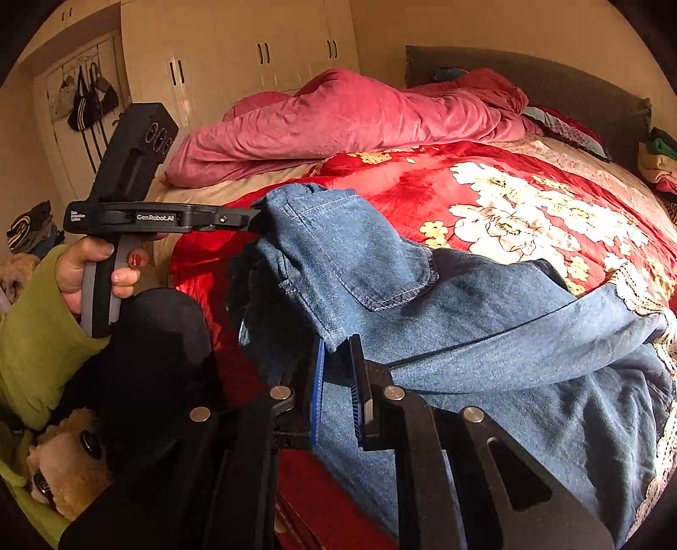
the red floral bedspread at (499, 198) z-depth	30 centimetres
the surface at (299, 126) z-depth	45 centimetres
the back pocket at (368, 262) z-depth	16 centimetres
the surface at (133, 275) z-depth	17 centimetres
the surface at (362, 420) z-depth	7 centimetres
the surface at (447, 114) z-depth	57 centimetres
